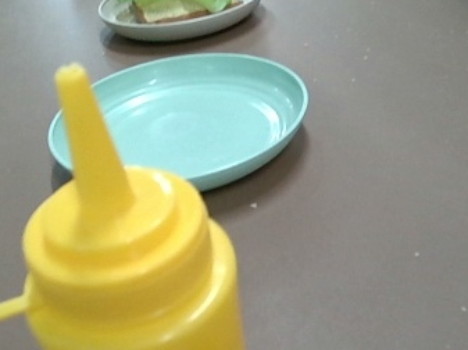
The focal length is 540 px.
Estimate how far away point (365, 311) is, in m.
0.27
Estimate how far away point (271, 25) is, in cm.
58.6
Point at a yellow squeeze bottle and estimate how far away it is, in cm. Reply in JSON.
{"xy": [134, 303], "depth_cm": 9.8}
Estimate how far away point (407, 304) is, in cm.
27.1
